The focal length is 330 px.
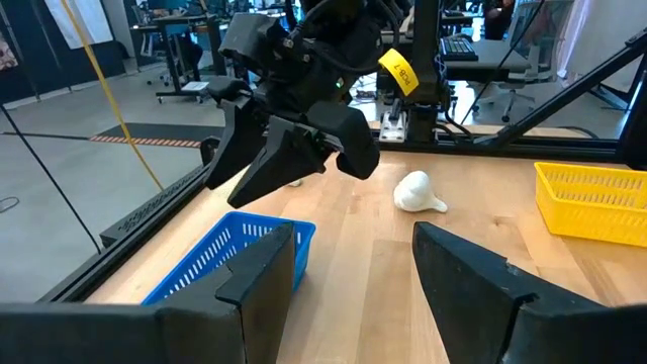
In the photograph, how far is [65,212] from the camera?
205.7 centimetres

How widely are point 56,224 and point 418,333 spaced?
2360mm

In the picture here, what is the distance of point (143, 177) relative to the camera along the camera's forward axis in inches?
95.04

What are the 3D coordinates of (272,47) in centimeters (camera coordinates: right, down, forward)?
(-3.9, -9.9, 23.5)

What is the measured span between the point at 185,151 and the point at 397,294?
9.207 ft

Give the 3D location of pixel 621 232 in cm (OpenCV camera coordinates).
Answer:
(35.2, 5.6, 38.8)

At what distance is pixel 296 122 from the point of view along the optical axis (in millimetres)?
241

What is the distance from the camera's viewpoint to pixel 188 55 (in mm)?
3928

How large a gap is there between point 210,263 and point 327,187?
0.245m

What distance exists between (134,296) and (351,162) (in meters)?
0.294

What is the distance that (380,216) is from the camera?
47.1cm

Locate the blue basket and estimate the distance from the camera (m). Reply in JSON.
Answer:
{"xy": [232, 231], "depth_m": 0.391}

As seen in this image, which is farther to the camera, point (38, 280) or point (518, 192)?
point (38, 280)

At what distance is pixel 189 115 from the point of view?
3.654 meters

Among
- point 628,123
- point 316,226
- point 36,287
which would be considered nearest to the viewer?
point 316,226

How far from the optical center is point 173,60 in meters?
3.776

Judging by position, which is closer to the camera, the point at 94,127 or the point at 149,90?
the point at 94,127

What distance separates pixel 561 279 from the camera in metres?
0.354
